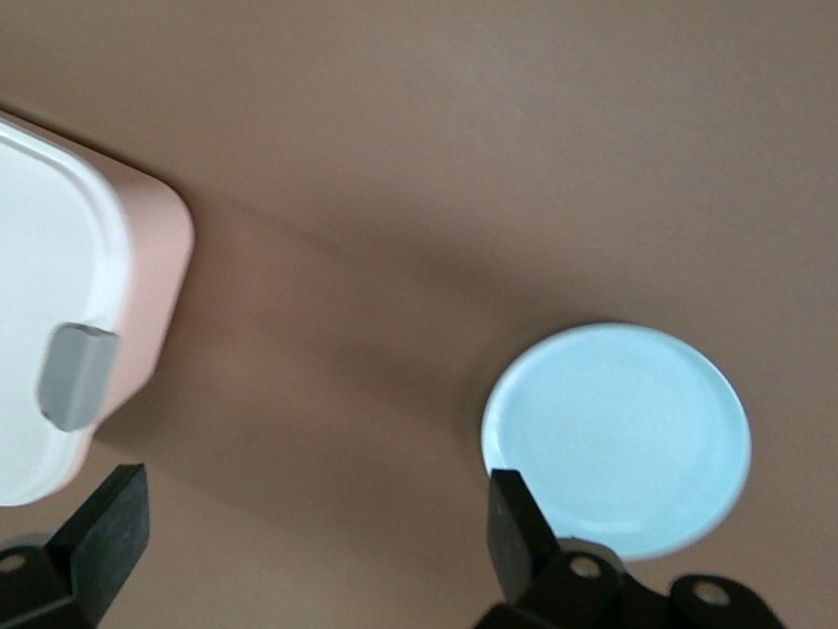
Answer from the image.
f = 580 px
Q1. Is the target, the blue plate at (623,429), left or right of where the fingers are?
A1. right

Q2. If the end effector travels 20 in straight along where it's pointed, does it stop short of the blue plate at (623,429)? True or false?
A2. false

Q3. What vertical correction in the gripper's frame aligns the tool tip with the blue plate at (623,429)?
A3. down by 3.6 in

